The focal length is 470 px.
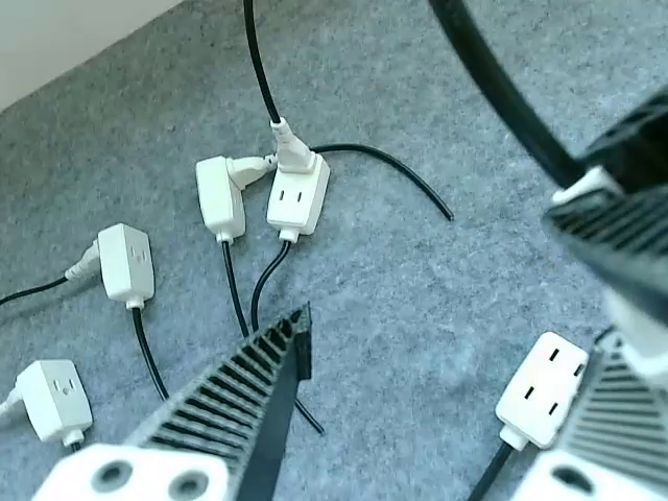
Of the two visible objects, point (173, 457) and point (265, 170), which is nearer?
point (173, 457)

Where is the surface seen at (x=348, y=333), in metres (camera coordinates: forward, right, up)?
(0.274, 0.009, -0.048)

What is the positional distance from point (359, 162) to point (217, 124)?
118mm

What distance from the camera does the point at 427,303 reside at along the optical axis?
266mm

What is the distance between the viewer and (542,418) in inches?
8.56

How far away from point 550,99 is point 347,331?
0.600ft

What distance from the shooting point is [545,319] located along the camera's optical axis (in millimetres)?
246

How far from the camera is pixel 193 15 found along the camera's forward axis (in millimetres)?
393

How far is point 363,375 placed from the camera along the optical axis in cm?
26.4

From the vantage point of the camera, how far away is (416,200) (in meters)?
0.287

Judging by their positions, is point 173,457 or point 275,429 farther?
point 275,429

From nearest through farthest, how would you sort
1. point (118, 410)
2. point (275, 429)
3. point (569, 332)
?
point (275, 429), point (569, 332), point (118, 410)

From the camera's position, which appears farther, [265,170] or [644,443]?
[265,170]

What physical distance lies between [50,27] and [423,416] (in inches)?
16.13

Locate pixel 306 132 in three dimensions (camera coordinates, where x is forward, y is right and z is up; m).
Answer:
(0.326, -0.019, 0.082)

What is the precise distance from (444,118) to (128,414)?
0.274 m

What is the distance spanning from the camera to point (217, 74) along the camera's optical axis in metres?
0.366

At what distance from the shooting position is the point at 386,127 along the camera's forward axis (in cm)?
30.9

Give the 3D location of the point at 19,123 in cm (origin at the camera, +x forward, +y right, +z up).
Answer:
(41.6, -27.7, 11.2)

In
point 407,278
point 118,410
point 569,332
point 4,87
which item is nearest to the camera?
point 569,332

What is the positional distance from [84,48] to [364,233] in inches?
12.17

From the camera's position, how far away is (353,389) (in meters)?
0.264

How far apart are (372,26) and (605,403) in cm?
31.4
